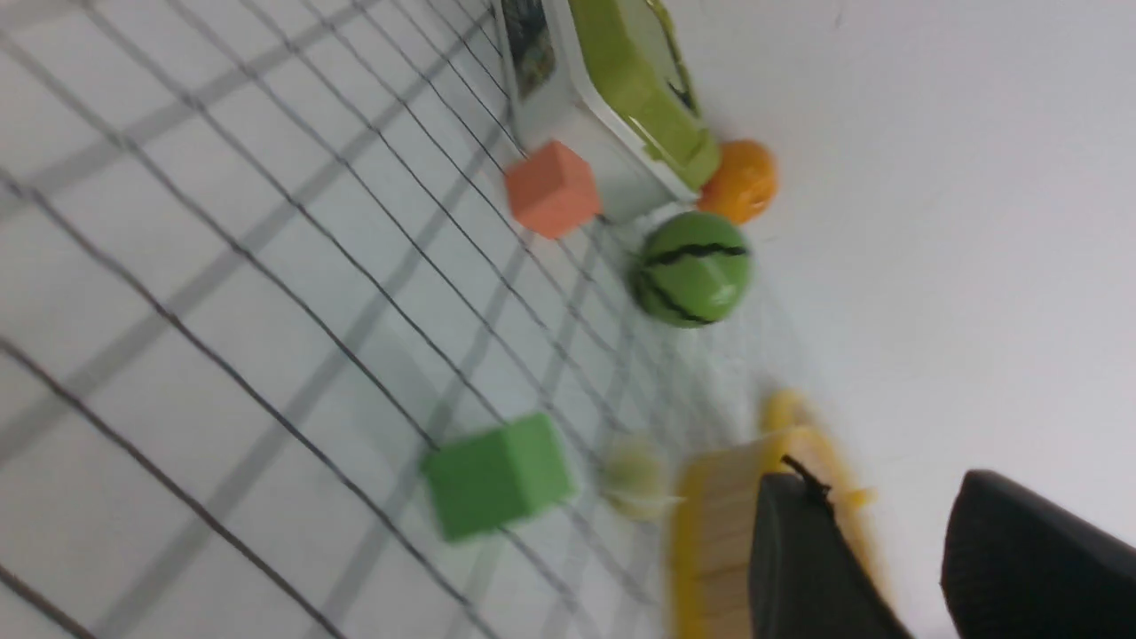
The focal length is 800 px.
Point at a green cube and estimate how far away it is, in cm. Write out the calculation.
Location: (499, 477)
Endpoints: (433, 500), (561, 454)
Size in the image = sqrt((561 - 433)^2 + (500 - 454)^2) = 136 px
Physical size ≈ 4.7 cm
Distance from the camera = focal length * physical size / size in the image = 800 * 4.7 / 136 = 27.6 cm
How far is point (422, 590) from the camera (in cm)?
25.7
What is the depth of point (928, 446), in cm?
93.7
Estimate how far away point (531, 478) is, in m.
0.269
